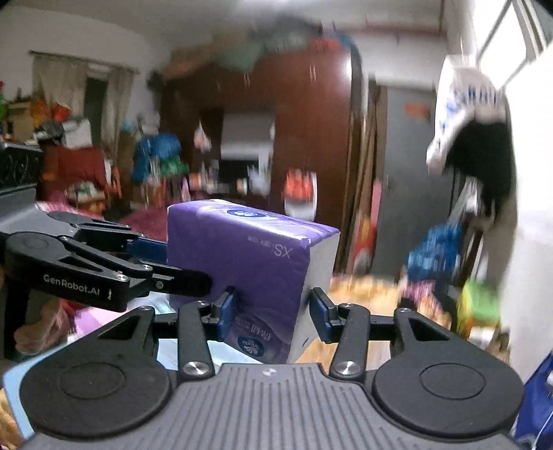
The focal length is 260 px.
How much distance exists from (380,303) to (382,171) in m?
1.804

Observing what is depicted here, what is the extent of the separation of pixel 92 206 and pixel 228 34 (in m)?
2.639

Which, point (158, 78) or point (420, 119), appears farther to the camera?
point (158, 78)

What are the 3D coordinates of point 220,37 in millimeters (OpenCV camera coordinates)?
(-687, -2473, 2576)

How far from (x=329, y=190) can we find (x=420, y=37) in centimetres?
223.9

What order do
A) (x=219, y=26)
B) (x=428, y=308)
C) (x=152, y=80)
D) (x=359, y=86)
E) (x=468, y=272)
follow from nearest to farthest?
(x=428, y=308), (x=468, y=272), (x=359, y=86), (x=219, y=26), (x=152, y=80)

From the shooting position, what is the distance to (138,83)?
10.205ft

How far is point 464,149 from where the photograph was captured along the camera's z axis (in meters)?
0.864

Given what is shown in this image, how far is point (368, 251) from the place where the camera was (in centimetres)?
251.0

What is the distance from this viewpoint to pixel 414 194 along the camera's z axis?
7.579 ft

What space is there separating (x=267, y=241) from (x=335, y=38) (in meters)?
2.935

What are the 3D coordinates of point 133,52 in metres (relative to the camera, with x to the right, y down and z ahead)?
(-2.167, -2.740, 2.805)

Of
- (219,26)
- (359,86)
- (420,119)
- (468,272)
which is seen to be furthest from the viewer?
(219,26)

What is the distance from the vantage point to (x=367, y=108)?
2.515 meters

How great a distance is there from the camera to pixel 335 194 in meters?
2.365

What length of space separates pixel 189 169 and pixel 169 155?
32.6 cm

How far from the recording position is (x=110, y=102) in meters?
2.846

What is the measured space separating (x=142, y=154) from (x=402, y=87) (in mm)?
3228

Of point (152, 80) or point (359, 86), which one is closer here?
point (359, 86)

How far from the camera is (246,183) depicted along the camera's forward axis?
2.890 metres

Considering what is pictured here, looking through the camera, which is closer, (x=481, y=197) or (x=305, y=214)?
(x=481, y=197)

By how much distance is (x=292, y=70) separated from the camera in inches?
90.17

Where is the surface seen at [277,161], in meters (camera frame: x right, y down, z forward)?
(0.029, -0.704, 2.586)
